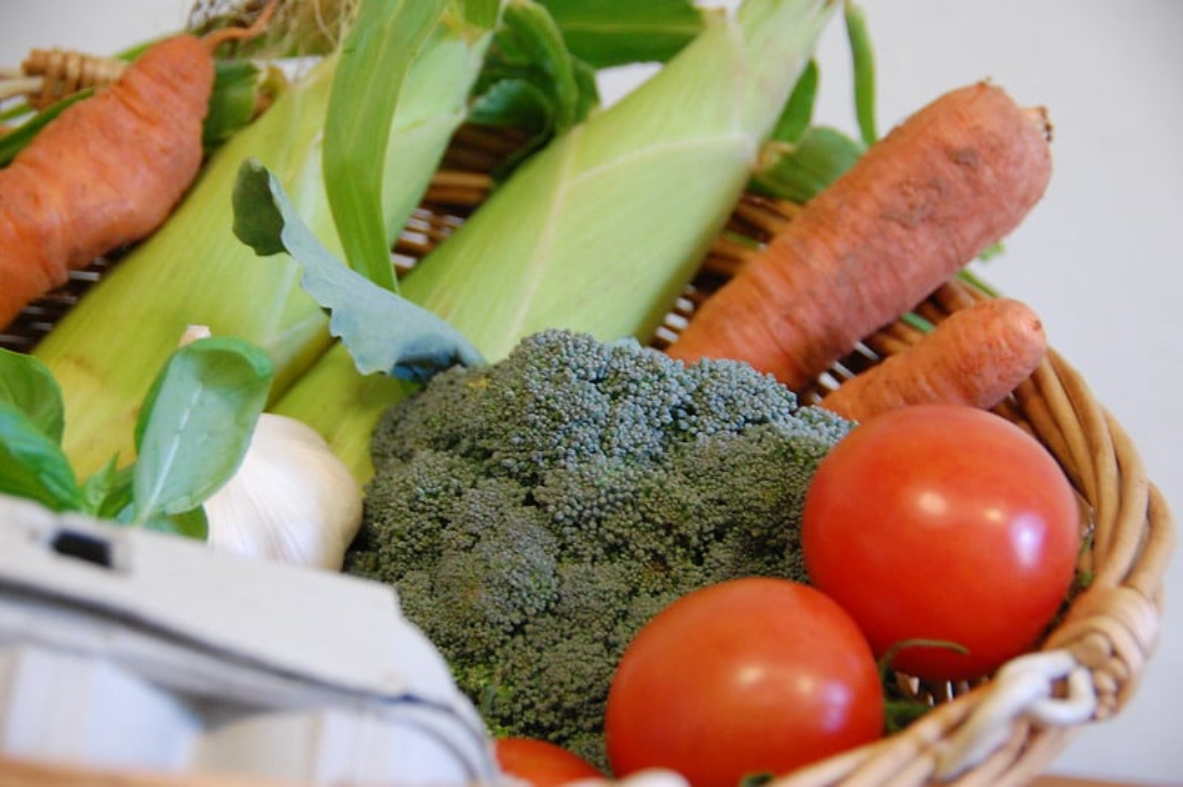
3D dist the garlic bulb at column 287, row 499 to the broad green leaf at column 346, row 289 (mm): 62
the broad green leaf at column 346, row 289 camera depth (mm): 447
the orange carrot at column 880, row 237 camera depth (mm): 499
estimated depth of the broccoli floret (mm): 420
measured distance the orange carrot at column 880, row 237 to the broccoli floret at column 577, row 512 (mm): 148
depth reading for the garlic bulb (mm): 431
